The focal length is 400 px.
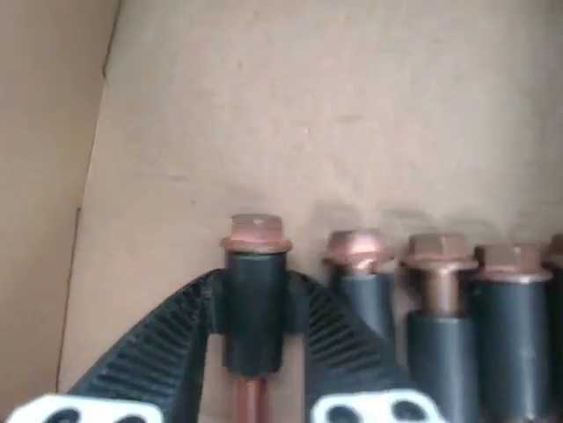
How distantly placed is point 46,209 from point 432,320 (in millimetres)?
129

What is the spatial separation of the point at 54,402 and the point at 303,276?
0.229ft

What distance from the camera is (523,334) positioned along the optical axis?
10.2cm

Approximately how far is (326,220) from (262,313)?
42mm

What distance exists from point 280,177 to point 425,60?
0.065 metres

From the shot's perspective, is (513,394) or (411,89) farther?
(411,89)

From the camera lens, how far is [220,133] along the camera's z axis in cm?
15.1

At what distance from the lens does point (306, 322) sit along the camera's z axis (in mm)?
104

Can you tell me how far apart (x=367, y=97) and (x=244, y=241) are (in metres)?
0.070

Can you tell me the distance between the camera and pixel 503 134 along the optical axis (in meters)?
0.132

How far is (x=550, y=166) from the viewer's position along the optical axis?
12.8 centimetres

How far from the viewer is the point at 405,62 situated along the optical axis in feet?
0.462

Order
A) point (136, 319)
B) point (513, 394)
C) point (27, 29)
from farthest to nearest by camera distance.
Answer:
point (136, 319) > point (27, 29) > point (513, 394)

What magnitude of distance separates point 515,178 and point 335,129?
0.201ft

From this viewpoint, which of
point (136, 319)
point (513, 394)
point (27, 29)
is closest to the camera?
point (513, 394)

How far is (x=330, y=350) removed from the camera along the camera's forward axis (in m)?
0.092

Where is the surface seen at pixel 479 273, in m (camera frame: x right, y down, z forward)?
(0.052, 0.017, 0.109)

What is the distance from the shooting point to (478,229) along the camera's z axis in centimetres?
13.0

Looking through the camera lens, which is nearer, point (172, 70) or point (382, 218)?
point (382, 218)

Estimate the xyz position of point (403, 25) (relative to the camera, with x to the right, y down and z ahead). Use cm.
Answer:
(4.1, -6.7, 14.3)

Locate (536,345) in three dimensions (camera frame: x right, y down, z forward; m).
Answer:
(0.063, 0.034, 0.101)

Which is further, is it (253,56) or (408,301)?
(253,56)

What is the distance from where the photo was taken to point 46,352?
14.2 cm
